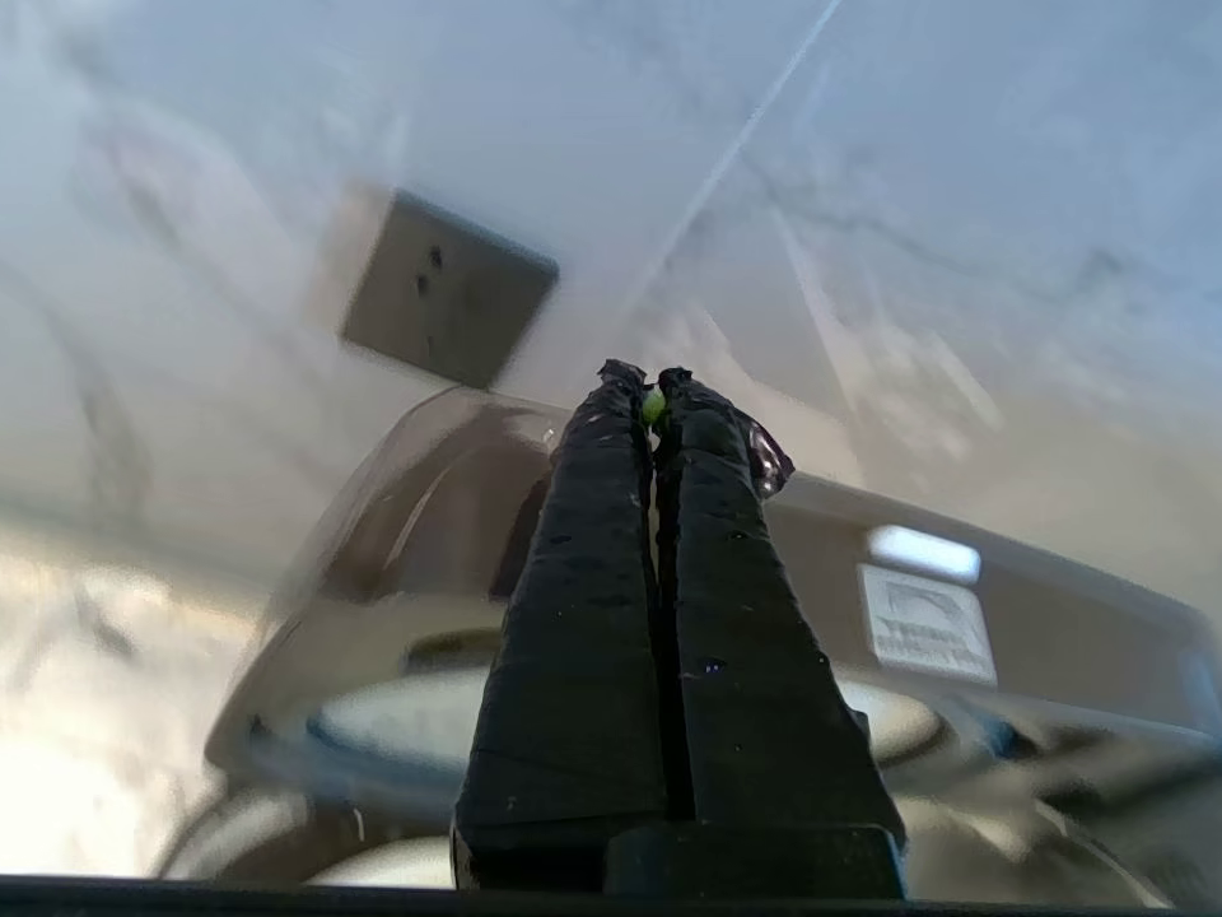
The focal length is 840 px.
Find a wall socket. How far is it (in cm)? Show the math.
Location: (446, 288)
Edge pixels: (367, 262), (527, 328)
Apparent size = √((527 - 367)² + (328 - 262)²) = 173 px
Real size ≈ 8.9 cm
Distance = focal length · real size / apparent size = 840 · 8.9 / 173 = 43.2 cm
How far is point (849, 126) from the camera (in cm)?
38.4
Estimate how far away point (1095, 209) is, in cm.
41.5
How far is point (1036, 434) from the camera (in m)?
0.516
